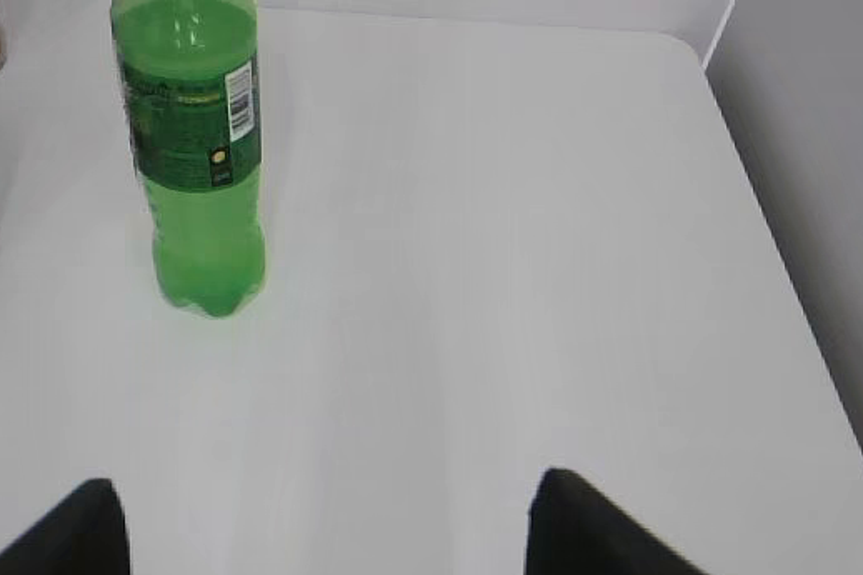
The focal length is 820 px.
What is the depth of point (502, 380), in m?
0.422
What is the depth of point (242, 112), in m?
0.346
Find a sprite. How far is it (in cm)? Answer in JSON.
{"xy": [192, 159], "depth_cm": 35.4}
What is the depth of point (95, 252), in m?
0.463
